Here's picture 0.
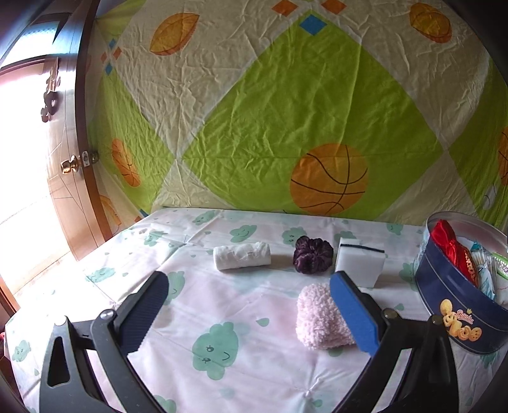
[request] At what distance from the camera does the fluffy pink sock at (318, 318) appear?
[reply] 14.6 cm
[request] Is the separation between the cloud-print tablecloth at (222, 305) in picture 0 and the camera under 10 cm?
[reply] No
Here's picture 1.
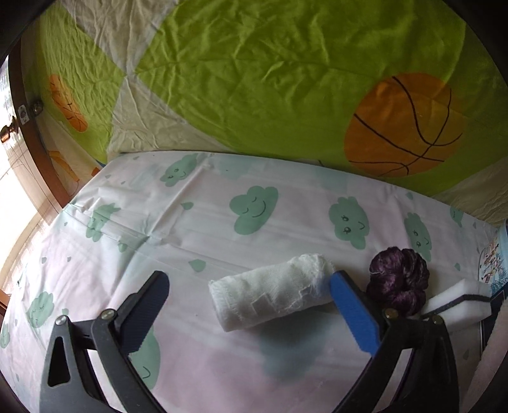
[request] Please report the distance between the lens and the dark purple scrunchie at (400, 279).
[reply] 10.0 cm
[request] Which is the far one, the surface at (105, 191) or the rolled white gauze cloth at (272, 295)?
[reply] The surface at (105, 191)
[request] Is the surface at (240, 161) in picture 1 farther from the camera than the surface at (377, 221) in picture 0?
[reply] No
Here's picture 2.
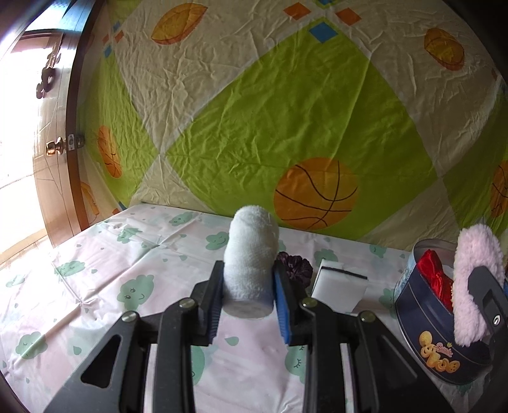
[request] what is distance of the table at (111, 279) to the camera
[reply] 21.6 cm
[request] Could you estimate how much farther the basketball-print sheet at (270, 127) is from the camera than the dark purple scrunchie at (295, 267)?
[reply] 4.7 cm
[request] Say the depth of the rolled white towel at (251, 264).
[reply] 10.7 cm
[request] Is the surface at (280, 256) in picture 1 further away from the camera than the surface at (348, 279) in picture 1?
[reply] Yes
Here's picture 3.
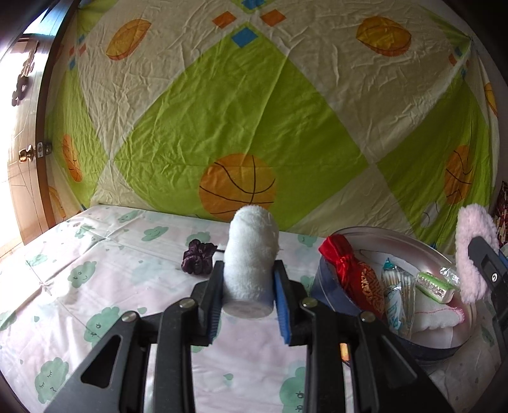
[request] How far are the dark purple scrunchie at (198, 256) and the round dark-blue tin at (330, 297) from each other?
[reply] 18.5 cm
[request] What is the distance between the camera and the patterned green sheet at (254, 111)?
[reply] 29.0 cm
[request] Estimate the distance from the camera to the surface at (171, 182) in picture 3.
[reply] 37.2 cm
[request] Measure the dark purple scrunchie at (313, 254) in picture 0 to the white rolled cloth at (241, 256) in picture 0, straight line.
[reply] 9.5 cm
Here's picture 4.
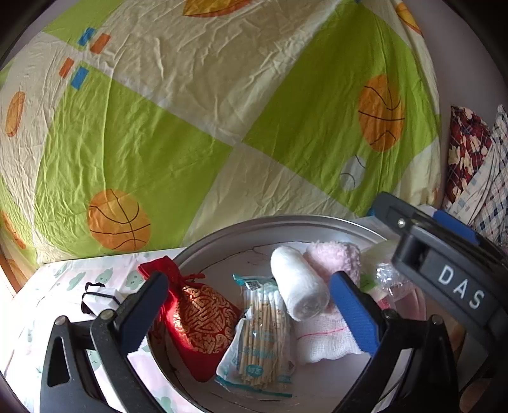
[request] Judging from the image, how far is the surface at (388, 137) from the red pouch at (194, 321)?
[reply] 44.3 cm
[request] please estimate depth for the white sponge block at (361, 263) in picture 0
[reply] 19.0 cm
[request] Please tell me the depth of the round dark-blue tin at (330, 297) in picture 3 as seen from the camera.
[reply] 17.1 cm
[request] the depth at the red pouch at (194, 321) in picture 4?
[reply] 13.7 cm
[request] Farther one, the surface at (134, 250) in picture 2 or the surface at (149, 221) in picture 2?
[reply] The surface at (149, 221) in picture 2
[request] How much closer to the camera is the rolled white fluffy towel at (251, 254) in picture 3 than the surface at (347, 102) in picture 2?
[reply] 12.1 cm
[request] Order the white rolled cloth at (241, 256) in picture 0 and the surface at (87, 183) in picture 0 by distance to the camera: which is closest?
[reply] The white rolled cloth at (241, 256) in picture 0
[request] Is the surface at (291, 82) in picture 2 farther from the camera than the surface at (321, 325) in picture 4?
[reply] Yes
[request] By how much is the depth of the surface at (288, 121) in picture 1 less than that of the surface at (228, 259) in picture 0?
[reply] 8.3 cm
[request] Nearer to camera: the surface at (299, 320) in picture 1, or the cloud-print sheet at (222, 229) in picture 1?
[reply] The surface at (299, 320) in picture 1
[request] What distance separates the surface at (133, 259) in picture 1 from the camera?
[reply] 15.0 cm
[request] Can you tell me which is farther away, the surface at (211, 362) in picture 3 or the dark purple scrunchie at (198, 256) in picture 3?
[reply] The dark purple scrunchie at (198, 256) in picture 3
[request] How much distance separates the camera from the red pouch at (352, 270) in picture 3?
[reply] 17.6 cm
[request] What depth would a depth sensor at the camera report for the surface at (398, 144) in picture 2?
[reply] 23.1 cm
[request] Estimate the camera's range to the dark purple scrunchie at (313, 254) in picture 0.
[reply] 24.0 cm
